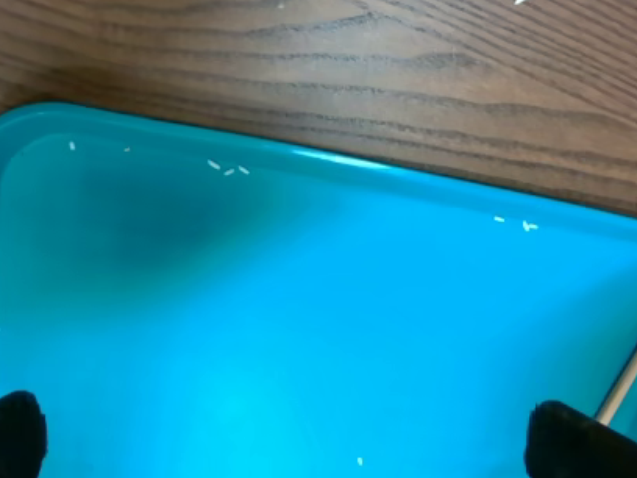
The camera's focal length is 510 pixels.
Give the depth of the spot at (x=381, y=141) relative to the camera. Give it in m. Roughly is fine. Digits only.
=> 0.25
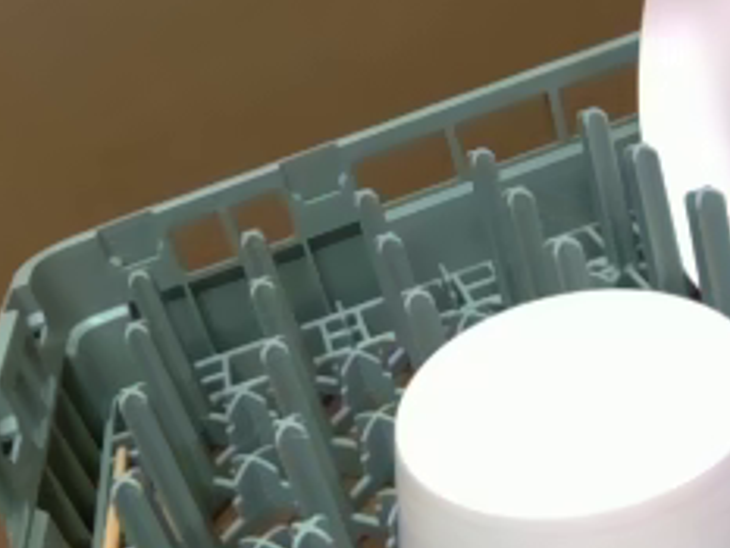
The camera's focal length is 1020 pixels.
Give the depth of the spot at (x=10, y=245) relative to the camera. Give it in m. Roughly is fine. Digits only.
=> 0.60
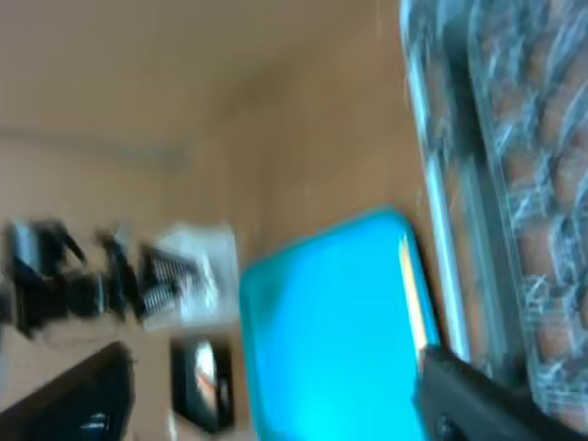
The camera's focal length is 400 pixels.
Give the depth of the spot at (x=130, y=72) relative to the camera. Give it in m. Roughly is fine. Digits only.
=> 0.68
